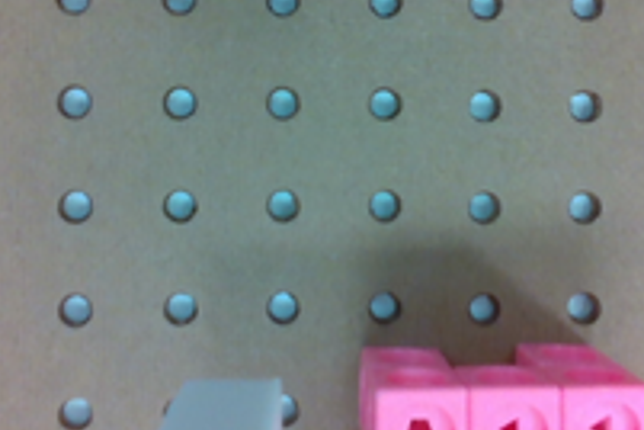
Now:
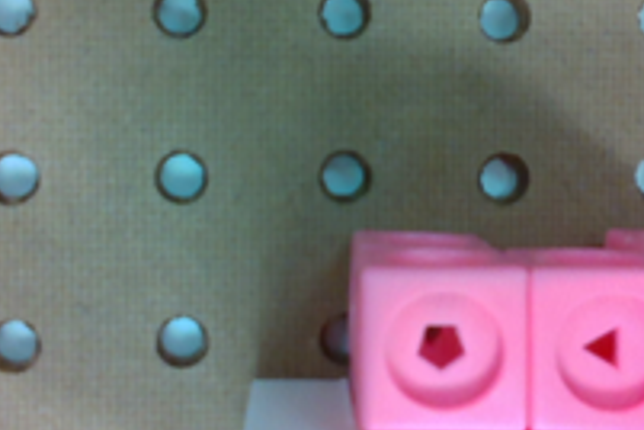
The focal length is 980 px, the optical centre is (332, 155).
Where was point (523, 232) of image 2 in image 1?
[496, 343]
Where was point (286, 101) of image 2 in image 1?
[348, 261]
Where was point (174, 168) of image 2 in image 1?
[278, 301]
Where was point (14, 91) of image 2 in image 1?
[183, 256]
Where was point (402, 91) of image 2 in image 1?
[420, 254]
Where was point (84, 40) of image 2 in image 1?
[225, 224]
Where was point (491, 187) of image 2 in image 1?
[477, 314]
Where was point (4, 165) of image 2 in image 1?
[175, 299]
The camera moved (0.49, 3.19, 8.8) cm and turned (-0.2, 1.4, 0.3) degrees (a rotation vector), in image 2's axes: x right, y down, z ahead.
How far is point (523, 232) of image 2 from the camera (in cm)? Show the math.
Match in image 1: (496, 343)
Lens distortion: small
With the camera's turn undone = (496, 343) rotated by (0.2, -1.4, -0.3) degrees = (472, 338)
Disparity in y = 338 - 232 = 106 px
Pixels from centre = 338 - 155 = 183 px
Depth = (focal length * move down - pixels from centre * move ahead) / disparity = (980 * 3.19 - 183 * 8.8) / 106 = (3126.2 - 1610.4) / 106 = 1515.8 / 106 = 14.3 cm
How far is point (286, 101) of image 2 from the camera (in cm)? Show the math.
Match in image 1: (348, 261)
Lens distortion: small
With the camera's turn undone = (348, 261) rotated by (0.2, -1.4, -0.3) degrees = (325, 258)
Disparity in y = 258 - 101 = 157 px
Pixels from centre = 258 - 155 = 103 px
Depth = (focal length * move down - pixels from centre * move ahead) / disparity = (980 * 3.19 - 103 * 8.8) / 157 = (3126.2 - 906.4) / 157 = 2219.8 / 157 = 14.1 cm
